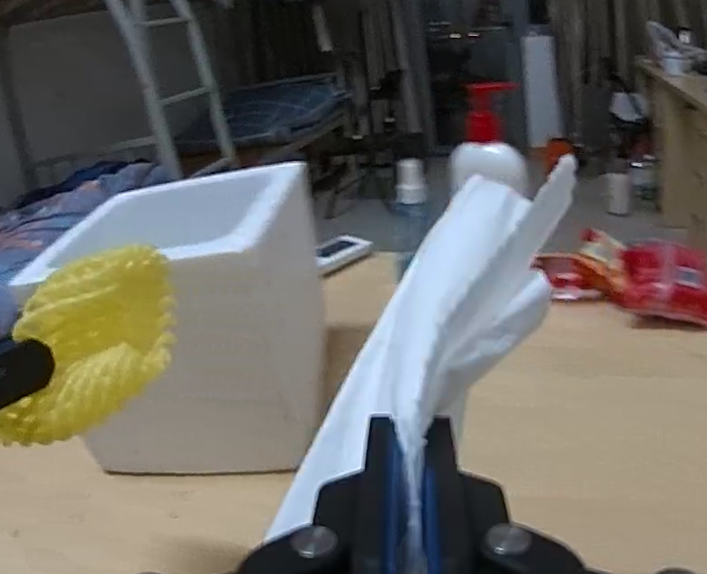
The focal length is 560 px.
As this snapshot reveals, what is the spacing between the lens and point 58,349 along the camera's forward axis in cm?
18.2

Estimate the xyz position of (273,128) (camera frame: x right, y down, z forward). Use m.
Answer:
(-0.481, -0.929, 3.132)

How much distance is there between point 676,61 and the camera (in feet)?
6.832

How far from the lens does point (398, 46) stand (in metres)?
3.532

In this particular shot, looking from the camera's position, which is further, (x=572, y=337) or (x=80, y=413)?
(x=572, y=337)

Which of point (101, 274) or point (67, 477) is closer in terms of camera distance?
point (101, 274)

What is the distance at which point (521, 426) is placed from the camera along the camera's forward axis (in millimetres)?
353

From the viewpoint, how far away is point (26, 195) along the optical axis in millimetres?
2277

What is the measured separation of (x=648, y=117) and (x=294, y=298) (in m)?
2.861

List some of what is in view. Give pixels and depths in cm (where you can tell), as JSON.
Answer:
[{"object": "box", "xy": [218, 327], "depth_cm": 30.1}, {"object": "net", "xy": [96, 341]}, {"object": "white tissue paper", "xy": [452, 309], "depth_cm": 12.9}]

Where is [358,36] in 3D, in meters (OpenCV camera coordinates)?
(0.003, -1.684, 3.447)

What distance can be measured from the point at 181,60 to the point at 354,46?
1.179m

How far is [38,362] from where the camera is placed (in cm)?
17.5

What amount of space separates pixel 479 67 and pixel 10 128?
299.3cm

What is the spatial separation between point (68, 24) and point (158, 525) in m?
3.061

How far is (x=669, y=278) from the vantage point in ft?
1.367

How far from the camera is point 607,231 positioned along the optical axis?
2373mm

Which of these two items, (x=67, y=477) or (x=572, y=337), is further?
(x=572, y=337)
